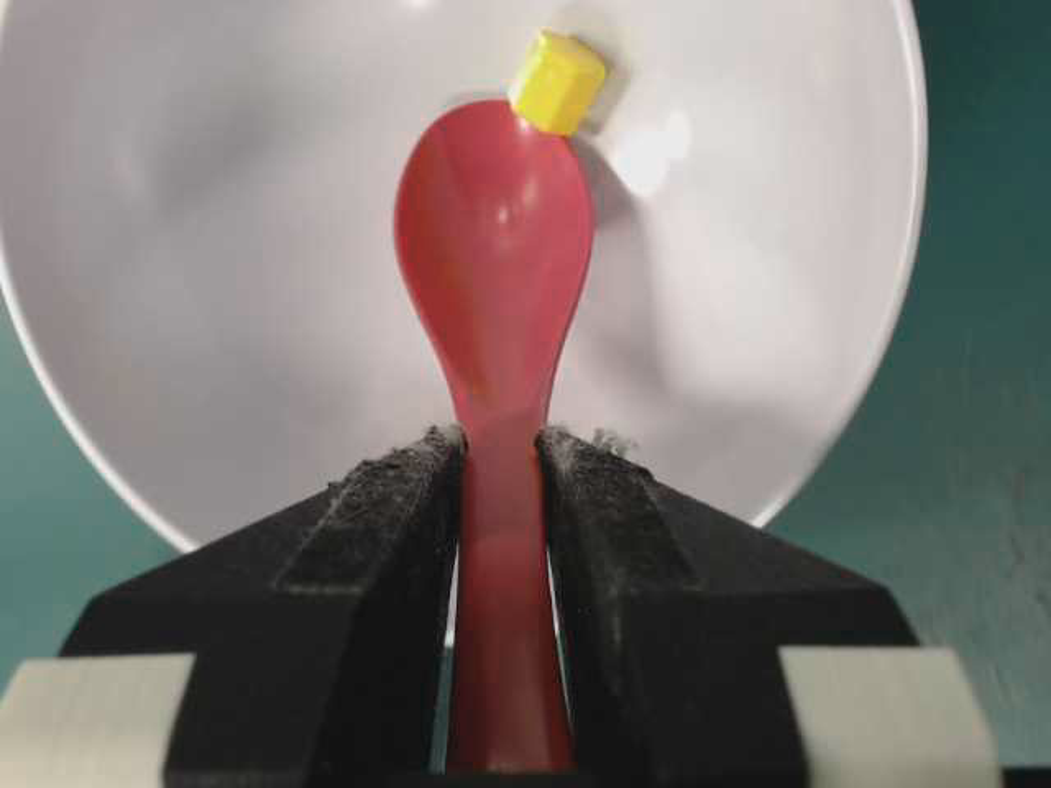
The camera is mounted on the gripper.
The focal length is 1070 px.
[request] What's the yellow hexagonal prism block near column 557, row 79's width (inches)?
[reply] 0.6
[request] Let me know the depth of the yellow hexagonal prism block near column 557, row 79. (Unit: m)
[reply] 0.194
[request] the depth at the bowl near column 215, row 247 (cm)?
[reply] 21.3
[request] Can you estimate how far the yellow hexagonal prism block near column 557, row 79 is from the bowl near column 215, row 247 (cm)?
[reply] 7.5
